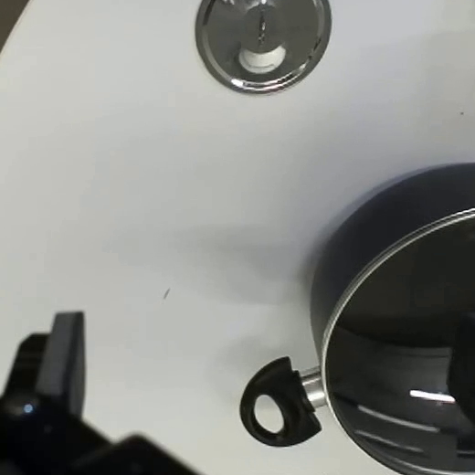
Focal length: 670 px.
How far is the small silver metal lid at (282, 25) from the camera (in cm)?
50.0
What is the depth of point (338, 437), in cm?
69.3
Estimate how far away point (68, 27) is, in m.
0.528
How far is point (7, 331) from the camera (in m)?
0.686
